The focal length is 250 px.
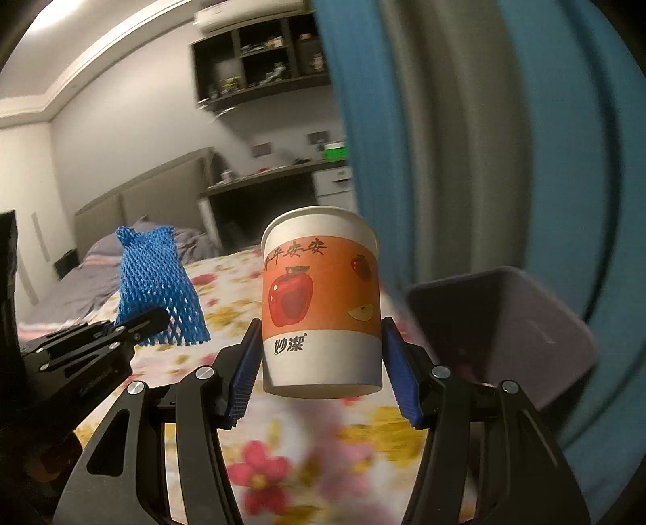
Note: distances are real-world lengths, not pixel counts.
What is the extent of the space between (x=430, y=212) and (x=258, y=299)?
0.37 m

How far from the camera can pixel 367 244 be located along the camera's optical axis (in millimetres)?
125

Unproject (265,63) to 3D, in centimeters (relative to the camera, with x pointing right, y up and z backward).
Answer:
(-40.6, 145.1, -133.7)

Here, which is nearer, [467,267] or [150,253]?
[150,253]

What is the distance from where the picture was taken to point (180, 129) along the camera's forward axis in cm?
160.6

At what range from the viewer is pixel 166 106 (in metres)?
1.49

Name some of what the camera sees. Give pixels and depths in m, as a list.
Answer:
- paper cup [321,299]: 0.098 m
- sleeve [156,283]: 0.163 m
- desk [275,178]: 1.359 m
- dark purple bin [505,323]: 0.346 m

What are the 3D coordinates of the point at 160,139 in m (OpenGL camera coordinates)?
(-1.381, 1.067, -1.605)

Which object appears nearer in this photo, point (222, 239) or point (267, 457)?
point (267, 457)

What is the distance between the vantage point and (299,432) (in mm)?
210

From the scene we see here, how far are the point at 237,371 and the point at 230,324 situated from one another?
0.35 meters

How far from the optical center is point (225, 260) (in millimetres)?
678

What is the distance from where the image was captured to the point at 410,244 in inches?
23.90

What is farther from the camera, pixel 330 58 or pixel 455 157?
pixel 330 58

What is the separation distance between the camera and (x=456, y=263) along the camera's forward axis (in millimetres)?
459

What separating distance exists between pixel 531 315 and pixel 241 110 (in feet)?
6.89

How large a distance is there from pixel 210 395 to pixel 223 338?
1.090 feet

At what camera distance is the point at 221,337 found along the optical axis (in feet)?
1.21
